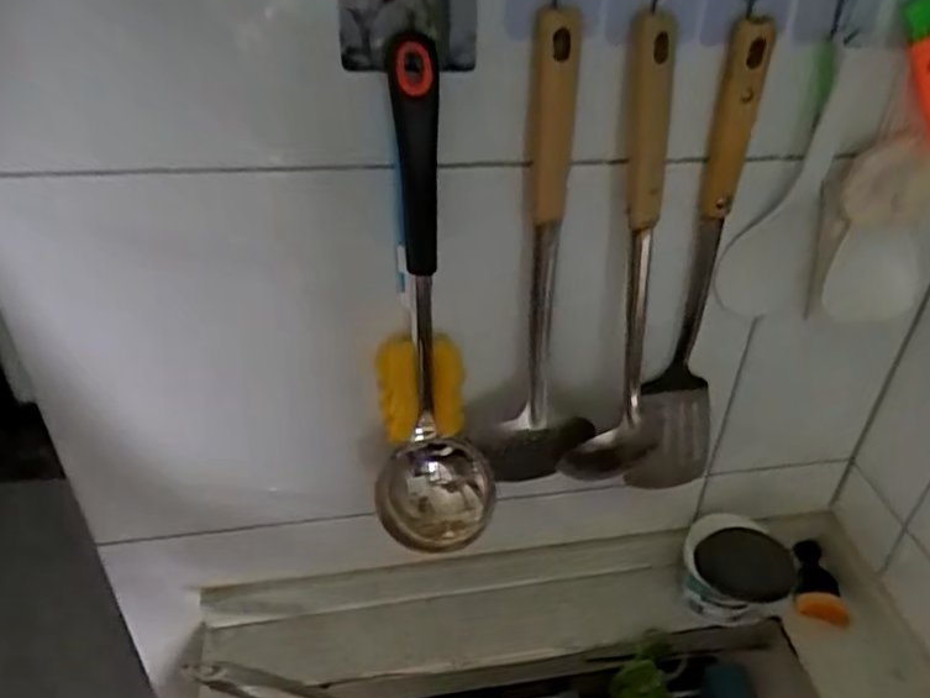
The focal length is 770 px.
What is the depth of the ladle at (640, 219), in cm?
51.6
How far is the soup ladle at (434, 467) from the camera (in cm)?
48.6
